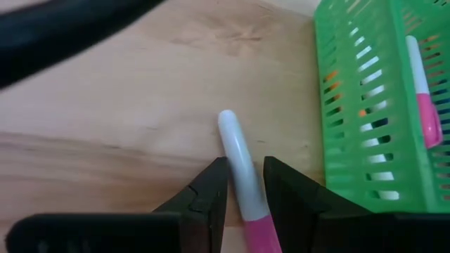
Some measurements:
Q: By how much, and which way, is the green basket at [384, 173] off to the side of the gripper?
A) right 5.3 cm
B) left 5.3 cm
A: A)
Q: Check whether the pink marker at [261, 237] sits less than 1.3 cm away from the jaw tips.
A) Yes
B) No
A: B)
